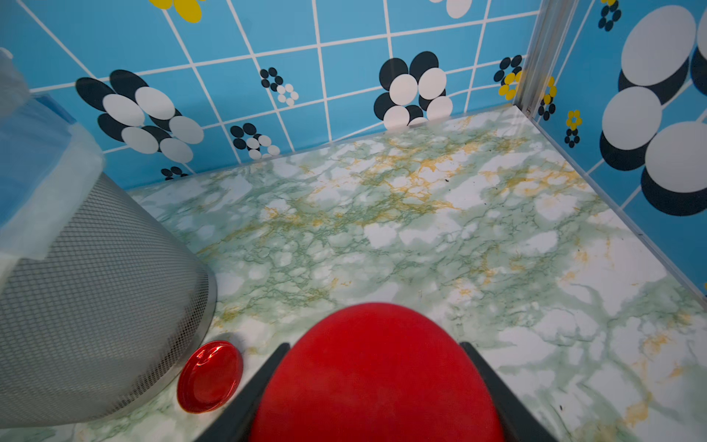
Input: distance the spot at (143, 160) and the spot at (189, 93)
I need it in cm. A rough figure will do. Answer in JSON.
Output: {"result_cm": 19}
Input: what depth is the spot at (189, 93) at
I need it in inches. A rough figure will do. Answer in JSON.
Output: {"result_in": 17}
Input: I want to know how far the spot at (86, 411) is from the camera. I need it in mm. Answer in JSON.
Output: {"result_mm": 235}
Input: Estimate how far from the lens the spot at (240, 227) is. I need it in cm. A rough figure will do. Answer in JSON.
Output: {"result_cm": 41}
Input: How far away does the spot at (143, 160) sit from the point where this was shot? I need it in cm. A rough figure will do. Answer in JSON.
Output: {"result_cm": 51}
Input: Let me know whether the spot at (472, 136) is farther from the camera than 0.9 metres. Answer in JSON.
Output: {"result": false}
